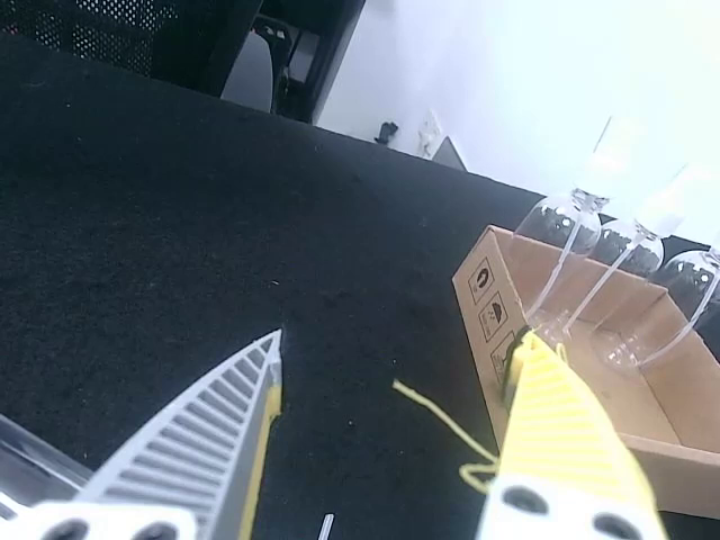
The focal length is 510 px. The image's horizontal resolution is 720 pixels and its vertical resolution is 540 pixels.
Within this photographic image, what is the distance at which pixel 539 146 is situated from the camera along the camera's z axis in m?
1.140

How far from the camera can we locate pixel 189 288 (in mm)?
279

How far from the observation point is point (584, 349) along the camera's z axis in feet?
1.231

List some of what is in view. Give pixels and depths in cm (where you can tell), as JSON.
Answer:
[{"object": "box", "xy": [495, 315], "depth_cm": 31.6}, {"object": "loose yellow thread", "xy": [438, 412]}, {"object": "bottles", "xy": [568, 242], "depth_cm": 32.8}]

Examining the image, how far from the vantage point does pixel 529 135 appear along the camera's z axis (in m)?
1.178

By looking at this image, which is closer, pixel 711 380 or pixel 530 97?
pixel 711 380

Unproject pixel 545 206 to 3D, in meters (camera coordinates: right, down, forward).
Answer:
(0.132, -0.037, 0.341)

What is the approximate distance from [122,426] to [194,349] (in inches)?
2.00

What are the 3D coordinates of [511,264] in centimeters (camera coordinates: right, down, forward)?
(11.4, 0.1, 35.5)

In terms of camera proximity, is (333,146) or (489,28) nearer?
(333,146)

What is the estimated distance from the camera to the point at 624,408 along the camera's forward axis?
344mm

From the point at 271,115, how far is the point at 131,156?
15.5 centimetres

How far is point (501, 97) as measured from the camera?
1.287 m

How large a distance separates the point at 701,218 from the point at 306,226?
2.293 ft

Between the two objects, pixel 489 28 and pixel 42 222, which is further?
pixel 489 28

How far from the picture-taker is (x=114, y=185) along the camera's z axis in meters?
0.319

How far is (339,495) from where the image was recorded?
0.225m

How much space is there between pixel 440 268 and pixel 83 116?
0.278 m
